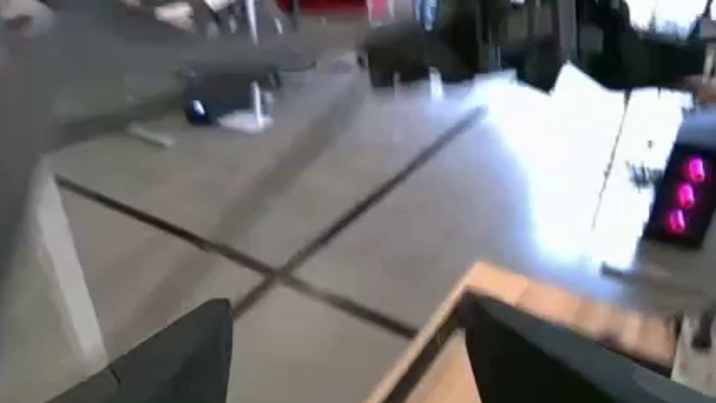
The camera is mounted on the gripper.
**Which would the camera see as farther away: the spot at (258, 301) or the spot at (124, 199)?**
Probably the spot at (124, 199).

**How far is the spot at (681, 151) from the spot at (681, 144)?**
Close to 0.03 m.

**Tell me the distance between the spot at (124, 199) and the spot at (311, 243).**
It comes to 1.12 m.

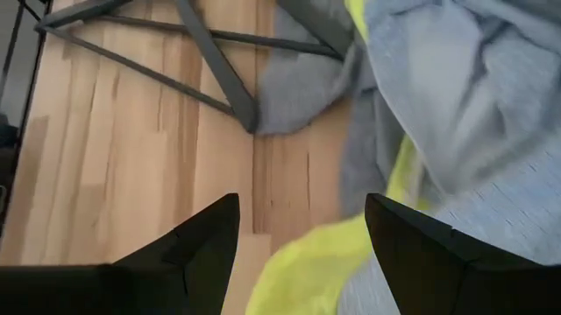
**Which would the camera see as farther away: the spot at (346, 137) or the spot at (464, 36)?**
Probably the spot at (346, 137).

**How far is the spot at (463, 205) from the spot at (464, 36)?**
Close to 0.11 m.

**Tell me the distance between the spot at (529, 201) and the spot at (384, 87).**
It comes to 0.11 m.

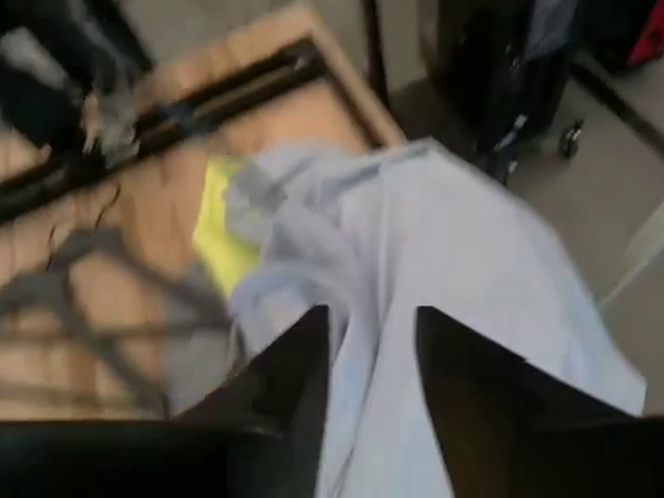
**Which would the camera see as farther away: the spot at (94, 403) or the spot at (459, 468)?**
Probably the spot at (94, 403).

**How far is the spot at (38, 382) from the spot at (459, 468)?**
Close to 0.58 m.

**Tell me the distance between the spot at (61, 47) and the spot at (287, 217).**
It comes to 0.58 m.

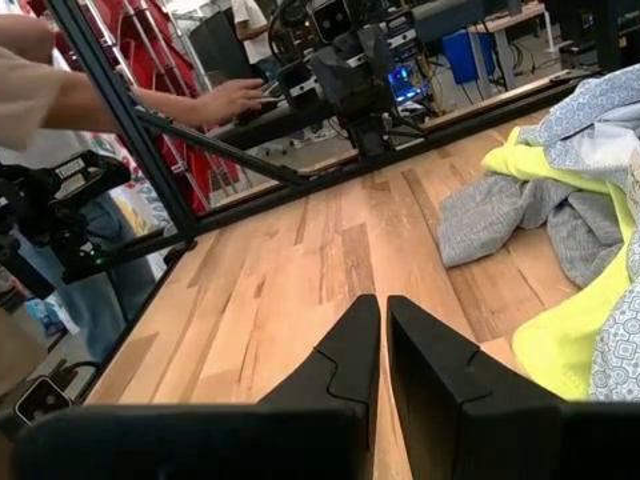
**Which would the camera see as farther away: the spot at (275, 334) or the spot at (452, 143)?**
Probably the spot at (452, 143).

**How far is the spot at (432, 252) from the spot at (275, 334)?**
Close to 0.17 m.

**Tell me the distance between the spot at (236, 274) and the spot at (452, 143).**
It comes to 0.38 m.

